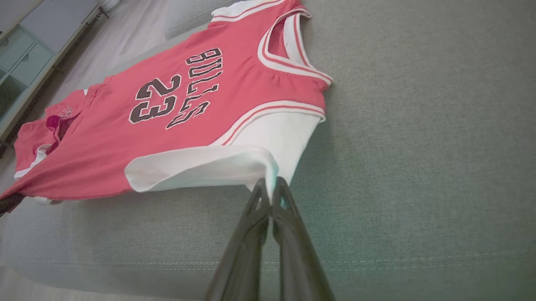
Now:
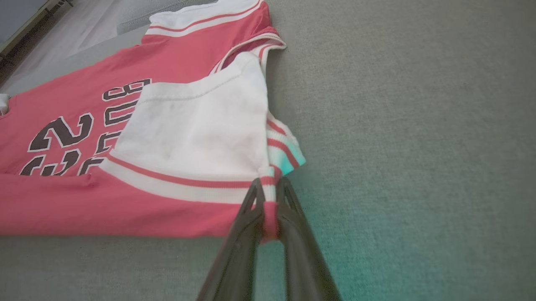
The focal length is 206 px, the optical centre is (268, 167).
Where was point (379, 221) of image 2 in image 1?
[384, 139]
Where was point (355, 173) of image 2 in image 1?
[368, 112]
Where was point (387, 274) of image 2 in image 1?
[389, 169]
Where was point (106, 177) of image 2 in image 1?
[198, 128]
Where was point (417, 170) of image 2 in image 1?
[411, 106]
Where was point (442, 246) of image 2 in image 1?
[427, 150]
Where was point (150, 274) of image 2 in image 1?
[232, 185]
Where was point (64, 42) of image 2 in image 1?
[106, 51]
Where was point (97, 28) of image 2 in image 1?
[134, 36]
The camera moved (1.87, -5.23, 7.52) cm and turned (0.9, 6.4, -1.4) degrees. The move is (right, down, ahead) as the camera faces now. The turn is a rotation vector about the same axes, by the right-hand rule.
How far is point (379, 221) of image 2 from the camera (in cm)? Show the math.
In image 1: (384, 139)
Lens distortion: small
Corrected for the turn = (384, 139) rotated by (-0.9, -6.4, 1.4) degrees = (356, 146)
Parallax in y = 146 − 221 = -75 px
Pixels from centre = 146 − 167 = -21 px
Depth = (focal length × move down − pixels from centre × move ahead) ÷ parallax = (206 × (-5.23) − (-21) × 7.52) ÷ (-75) = (-1077.38 − (-157.92)) ÷ (-75) = -919.46 ÷ (-75) = 12.3 cm
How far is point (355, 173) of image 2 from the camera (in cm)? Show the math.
In image 1: (368, 112)
Lens distortion: small
Corrected for the turn = (368, 112) rotated by (-0.9, -6.4, 1.4) degrees = (342, 120)
Parallax in y = 120 − 173 = -53 px
Pixels from centre = 120 − 167 = -47 px
Depth = (focal length × move down − pixels from centre × move ahead) ÷ parallax = (206 × (-5.23) − (-47) × 7.52) ÷ (-53) = (-1077.38 − (-353.44)) ÷ (-53) = -723.94 ÷ (-53) = 13.7 cm
